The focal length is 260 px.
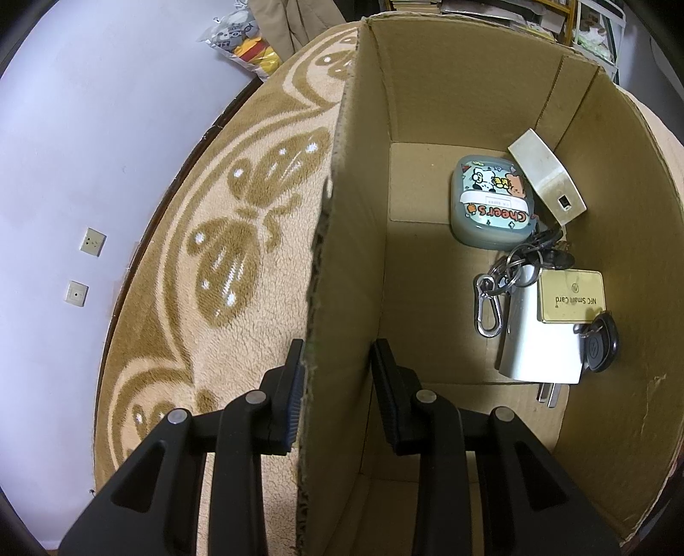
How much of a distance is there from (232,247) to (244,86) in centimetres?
110.5

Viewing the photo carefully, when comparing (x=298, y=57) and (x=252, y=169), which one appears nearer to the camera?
(x=252, y=169)

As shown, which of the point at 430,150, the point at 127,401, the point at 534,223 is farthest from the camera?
the point at 127,401

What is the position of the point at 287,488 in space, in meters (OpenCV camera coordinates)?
(-0.036, 0.147, 0.141)

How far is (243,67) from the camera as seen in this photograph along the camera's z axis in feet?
2.638

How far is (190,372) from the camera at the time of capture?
0.191 m

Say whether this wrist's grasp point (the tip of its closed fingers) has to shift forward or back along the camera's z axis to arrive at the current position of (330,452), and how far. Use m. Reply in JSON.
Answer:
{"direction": "back", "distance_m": 0.058}

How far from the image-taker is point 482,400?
0.413 feet

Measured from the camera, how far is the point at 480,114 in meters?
0.130

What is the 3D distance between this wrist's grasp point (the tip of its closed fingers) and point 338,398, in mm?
54

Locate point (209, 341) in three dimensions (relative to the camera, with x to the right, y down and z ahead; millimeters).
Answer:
(-104, 50, 192)

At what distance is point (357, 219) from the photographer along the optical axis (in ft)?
0.280

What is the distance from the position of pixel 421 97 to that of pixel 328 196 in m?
0.128

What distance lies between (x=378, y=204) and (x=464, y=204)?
52 millimetres

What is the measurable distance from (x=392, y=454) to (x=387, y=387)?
3.12 inches

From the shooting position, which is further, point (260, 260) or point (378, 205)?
point (260, 260)

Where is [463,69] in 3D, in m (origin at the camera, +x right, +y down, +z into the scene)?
(0.070, -0.117, 0.099)

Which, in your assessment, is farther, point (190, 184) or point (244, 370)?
point (190, 184)

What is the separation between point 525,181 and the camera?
0.124m

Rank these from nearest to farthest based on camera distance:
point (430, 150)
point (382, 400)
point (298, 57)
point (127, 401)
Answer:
point (382, 400) → point (430, 150) → point (127, 401) → point (298, 57)

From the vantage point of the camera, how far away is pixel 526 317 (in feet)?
0.355

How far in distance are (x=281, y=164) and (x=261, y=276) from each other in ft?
0.359

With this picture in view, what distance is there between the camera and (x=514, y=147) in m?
0.134

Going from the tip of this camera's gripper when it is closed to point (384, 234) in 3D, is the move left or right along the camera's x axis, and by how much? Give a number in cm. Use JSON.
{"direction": "right", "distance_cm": 2.8}

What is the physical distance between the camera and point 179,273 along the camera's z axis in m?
0.228

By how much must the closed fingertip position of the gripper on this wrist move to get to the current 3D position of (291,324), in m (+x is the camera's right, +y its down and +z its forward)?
(-0.031, -0.005, 0.043)

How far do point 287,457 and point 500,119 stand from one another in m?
0.269
